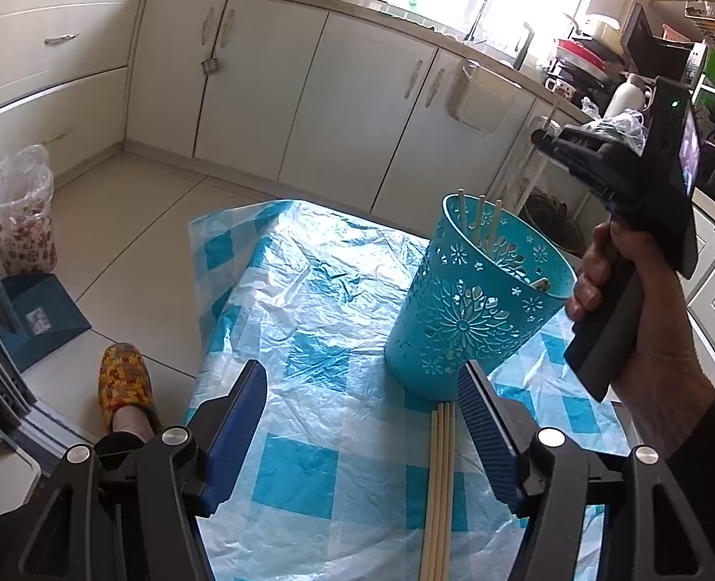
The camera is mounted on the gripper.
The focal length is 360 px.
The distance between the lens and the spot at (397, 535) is twenty-one centimetres.
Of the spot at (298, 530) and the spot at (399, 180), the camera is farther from the spot at (399, 180).
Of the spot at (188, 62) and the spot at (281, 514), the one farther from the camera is the spot at (188, 62).
